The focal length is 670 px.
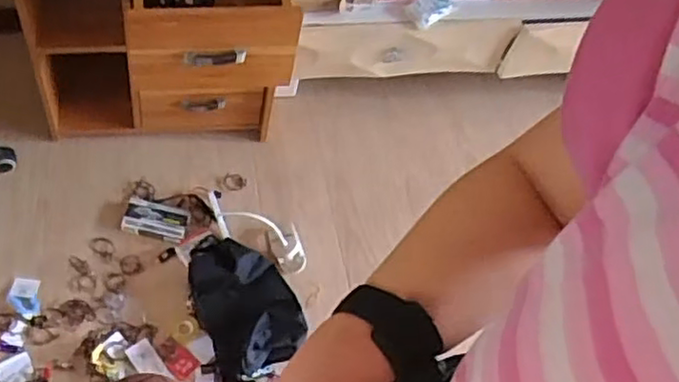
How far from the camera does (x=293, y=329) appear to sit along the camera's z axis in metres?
1.333

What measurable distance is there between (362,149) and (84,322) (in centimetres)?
82.4

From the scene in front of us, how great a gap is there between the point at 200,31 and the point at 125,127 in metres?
0.627

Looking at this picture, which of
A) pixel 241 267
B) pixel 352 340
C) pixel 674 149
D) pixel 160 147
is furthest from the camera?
pixel 160 147

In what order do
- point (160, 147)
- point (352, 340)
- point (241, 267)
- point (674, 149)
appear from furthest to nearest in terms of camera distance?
point (160, 147), point (241, 267), point (352, 340), point (674, 149)

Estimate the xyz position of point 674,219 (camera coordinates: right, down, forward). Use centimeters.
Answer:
(12.0, 1.0, 27.2)

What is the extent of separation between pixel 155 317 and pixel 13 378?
12.00 inches

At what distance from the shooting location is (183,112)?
1574mm

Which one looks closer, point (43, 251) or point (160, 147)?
point (43, 251)

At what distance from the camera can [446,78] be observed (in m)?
1.847

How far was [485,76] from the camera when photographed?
6.116 feet

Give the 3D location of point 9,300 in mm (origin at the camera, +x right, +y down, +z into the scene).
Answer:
(-704, 235, 1345)

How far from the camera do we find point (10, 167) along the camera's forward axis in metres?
1.485

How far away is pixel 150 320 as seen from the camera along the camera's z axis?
1.382 m

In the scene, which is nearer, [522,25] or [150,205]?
[150,205]

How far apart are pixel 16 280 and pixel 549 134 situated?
4.108 ft

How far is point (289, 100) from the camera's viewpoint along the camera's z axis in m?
1.713

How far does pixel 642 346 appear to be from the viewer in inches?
10.60

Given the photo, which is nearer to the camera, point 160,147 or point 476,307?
point 476,307

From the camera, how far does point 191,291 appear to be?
141.6cm

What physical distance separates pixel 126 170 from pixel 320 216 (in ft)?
1.632

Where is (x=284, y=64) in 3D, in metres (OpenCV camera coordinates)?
(-0.104, -0.230, 1.215)

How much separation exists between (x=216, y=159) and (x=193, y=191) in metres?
0.104
